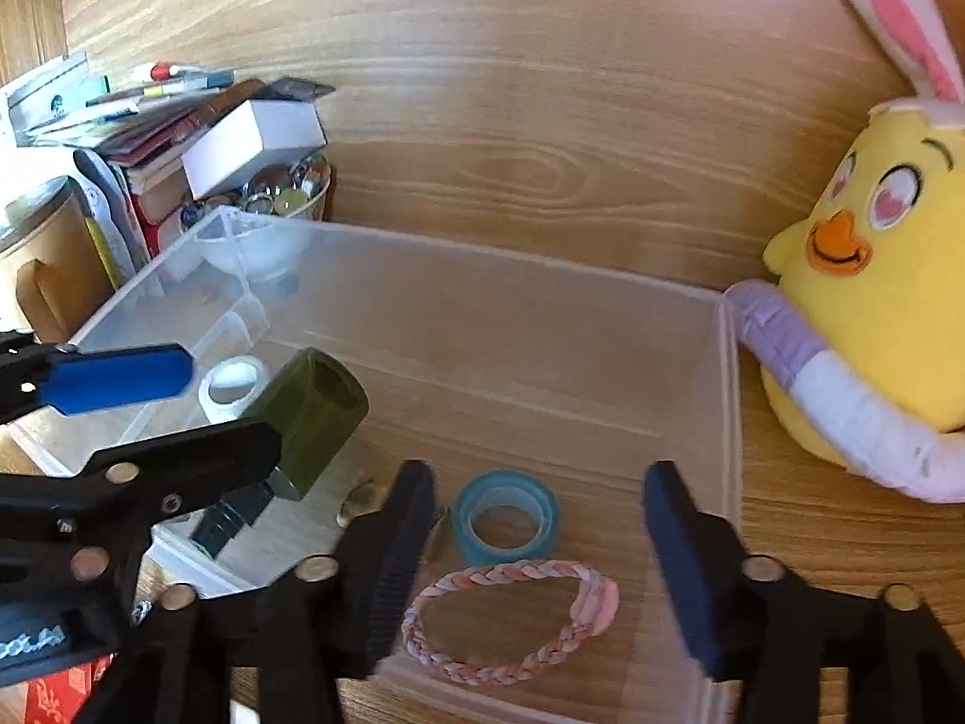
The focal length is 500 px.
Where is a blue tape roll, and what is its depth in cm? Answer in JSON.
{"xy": [488, 491], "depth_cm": 18.1}
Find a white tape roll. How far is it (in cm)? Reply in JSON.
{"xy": [239, 379], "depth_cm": 20.1}
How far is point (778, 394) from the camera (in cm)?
20.3
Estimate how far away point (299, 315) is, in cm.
25.8
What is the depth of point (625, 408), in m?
0.233
